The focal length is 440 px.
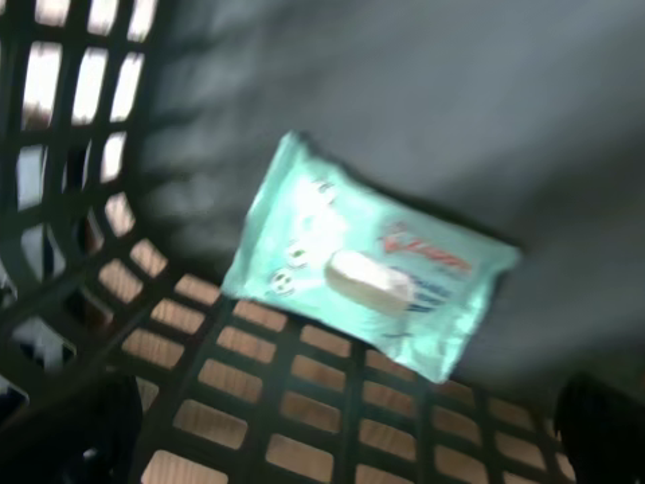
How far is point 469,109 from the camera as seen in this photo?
7.79 inches

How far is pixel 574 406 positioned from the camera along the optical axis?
87 millimetres

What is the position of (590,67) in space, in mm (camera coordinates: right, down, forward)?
(118, -77, 185)

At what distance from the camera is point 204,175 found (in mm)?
228

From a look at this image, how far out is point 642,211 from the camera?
203 millimetres

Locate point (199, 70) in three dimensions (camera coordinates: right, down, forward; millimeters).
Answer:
(-58, -81, 208)

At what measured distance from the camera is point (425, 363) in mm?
216

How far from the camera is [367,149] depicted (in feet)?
0.692

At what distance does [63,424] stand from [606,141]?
226mm

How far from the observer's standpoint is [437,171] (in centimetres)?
20.9

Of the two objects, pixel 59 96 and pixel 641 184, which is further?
pixel 641 184

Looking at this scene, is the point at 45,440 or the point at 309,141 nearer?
the point at 45,440

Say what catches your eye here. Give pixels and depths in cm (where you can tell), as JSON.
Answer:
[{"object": "dark basket", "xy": [35, 270]}, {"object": "mint-green wipes packet", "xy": [370, 270], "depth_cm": 20.7}]

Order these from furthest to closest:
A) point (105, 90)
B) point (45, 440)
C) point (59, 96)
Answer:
1. point (105, 90)
2. point (59, 96)
3. point (45, 440)

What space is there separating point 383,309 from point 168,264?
4.55 inches

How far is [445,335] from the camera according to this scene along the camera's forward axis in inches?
8.40

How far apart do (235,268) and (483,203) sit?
127 millimetres

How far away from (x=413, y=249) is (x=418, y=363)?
2.27 inches
